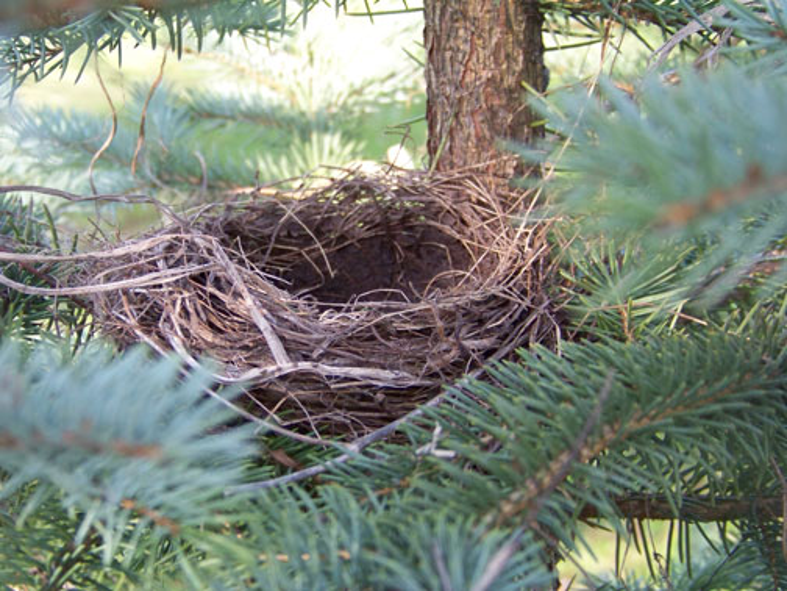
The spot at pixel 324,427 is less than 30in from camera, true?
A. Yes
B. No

A

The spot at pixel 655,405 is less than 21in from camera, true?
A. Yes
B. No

A

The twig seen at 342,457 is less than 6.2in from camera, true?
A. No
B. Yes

A

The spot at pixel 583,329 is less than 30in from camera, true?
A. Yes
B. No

A

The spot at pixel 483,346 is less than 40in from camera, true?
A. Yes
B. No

A

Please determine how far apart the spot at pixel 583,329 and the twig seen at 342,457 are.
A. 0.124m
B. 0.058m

A

